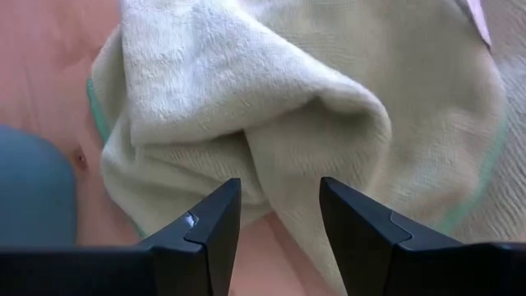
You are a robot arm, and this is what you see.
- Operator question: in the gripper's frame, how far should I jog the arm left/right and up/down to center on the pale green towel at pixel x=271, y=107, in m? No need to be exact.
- left 0.01 metres, up 0.03 metres
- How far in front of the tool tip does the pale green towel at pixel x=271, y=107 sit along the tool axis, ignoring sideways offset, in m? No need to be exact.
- about 0.01 metres
